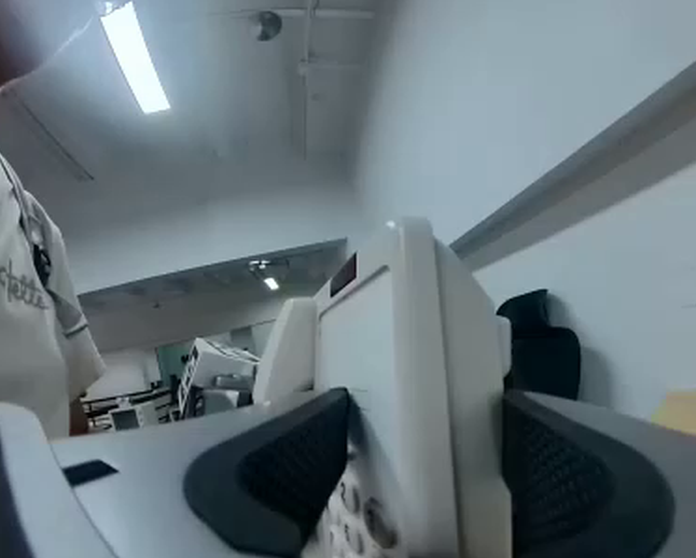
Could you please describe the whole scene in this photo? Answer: A gripper with dark, textured pads is positioned around a pale plastic device in an indoor room with white walls. A person in a light short-sleeved shirt stands at the left, and a black chair is visible at the right. Lights hang from the ceiling, and other equipment can be seen in the background.
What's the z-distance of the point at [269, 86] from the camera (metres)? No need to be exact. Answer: 2.3
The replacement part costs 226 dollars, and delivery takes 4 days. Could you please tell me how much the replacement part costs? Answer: 226 dollars
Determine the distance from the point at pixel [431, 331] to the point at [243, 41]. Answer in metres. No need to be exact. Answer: 2.6
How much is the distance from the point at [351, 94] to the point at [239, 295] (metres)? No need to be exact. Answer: 4.0
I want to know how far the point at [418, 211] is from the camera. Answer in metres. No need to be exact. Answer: 1.6
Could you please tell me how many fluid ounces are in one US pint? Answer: There are 16 US fluid ounces in one US pint.
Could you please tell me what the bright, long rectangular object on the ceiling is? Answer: A ceiling light
